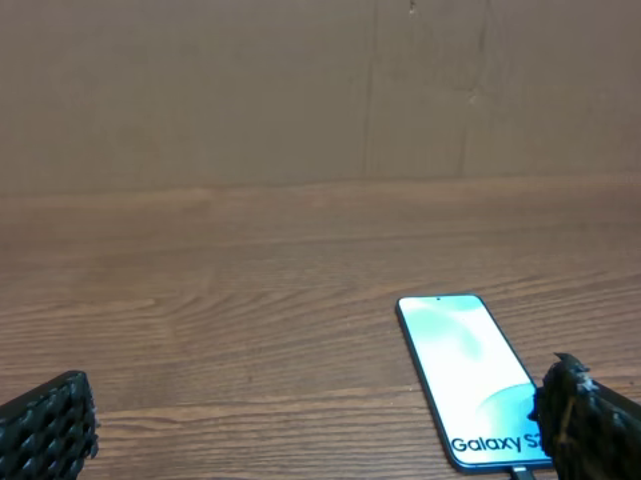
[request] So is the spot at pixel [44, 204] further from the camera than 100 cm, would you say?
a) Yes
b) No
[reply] b) No
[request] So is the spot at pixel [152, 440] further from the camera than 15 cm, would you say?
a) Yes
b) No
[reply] a) Yes
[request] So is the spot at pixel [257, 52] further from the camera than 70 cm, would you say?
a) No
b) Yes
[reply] a) No
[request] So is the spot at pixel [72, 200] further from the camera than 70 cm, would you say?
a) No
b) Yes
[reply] a) No
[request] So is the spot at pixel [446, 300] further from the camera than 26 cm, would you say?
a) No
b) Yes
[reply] b) Yes
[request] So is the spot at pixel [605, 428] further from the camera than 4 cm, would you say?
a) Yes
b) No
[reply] a) Yes
